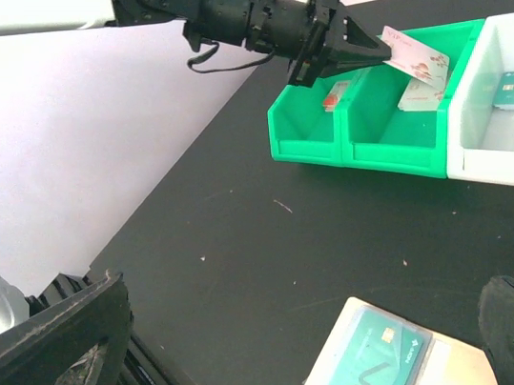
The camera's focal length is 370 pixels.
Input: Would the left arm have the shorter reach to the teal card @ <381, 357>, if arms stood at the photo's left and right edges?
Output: no
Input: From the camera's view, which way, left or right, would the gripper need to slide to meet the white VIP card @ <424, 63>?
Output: right
